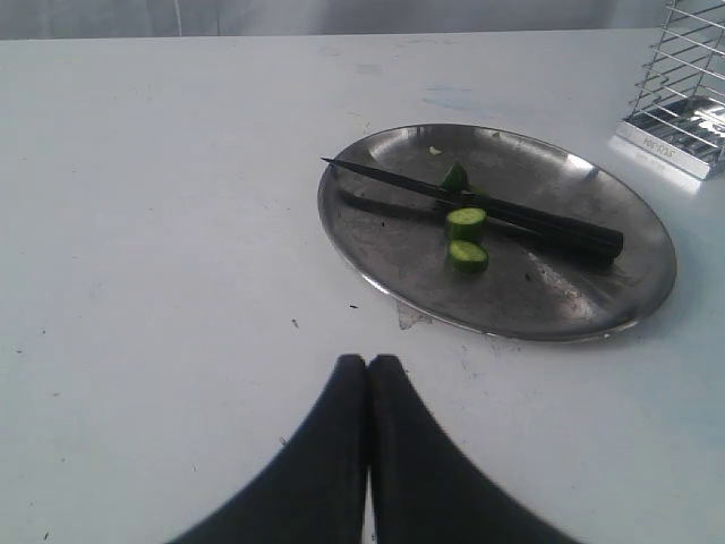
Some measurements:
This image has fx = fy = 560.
What distance separates pixel x=113, y=201 from the camera?
[1] 843 mm
[2] 413 mm
[3] 202 mm
Answer: [2]
How far away does pixel x=374, y=79 sit from the point where this was shot?
[1] 2911 mm
[2] 654 mm
[3] 1380 mm
Answer: [2]
How far back from the lens is pixel x=512, y=47?
[1] 563 mm
[2] 811 mm
Answer: [2]
What's the distance from my viewpoint to pixel x=366, y=261?
[1] 219 mm
[2] 71 mm
[3] 124 mm
[4] 386 mm
Answer: [4]
Estimate how far pixel x=113, y=201 lies from pixel x=512, y=47 in the physical scene.
[1] 247 mm
[2] 981 mm
[3] 391 mm
[4] 620 mm
Answer: [4]
Tell me how far into the scene pixel x=504, y=384 sits, measured from the camera.
[1] 316 mm
[2] 571 mm
Answer: [1]
